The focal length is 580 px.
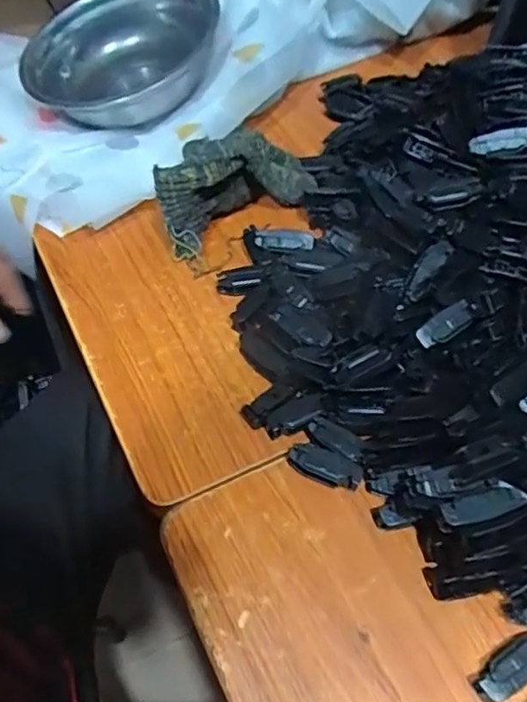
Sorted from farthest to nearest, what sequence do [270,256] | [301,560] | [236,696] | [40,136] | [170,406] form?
[40,136] > [270,256] > [170,406] > [301,560] > [236,696]

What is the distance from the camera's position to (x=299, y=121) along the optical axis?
24.63 inches

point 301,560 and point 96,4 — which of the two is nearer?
point 301,560

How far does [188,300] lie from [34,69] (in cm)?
31.8

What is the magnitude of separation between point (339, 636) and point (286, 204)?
36.0cm

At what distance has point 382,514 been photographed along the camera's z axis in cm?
36.5

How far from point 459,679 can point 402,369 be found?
0.191 m

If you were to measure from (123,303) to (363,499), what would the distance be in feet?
0.799

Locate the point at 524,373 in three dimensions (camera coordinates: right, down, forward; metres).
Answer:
(0.160, 0.014, 0.364)

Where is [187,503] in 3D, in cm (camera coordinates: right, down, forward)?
(-5.0, 10.1, 37.5)

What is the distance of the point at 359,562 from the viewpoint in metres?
0.359

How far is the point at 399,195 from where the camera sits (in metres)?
0.483

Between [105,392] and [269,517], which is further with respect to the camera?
[105,392]

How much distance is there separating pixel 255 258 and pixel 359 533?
0.242 metres

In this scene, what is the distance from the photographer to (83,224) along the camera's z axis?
526mm

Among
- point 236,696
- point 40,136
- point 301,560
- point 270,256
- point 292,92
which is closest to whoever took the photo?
point 236,696

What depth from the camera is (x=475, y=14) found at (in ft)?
2.252

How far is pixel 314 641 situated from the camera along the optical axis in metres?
0.331

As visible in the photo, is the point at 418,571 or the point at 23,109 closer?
the point at 418,571

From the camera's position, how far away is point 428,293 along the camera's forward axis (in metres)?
0.416

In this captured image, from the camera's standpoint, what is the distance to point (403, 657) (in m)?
0.330

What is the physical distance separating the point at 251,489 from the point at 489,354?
0.572 feet

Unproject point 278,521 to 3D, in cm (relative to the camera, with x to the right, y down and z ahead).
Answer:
(1.0, 11.0, 37.0)
